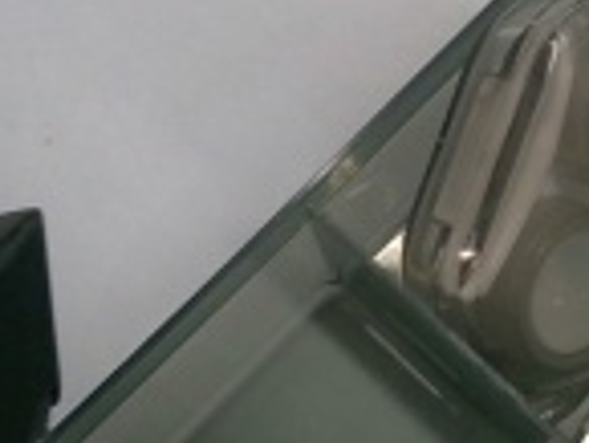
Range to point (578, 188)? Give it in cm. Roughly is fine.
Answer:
13 cm
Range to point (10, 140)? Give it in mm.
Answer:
189 mm
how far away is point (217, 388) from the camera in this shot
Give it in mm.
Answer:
161 mm
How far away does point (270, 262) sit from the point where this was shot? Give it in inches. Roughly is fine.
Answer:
6 in
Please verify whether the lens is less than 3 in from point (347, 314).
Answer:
no
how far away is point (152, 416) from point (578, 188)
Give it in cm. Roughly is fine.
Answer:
8 cm
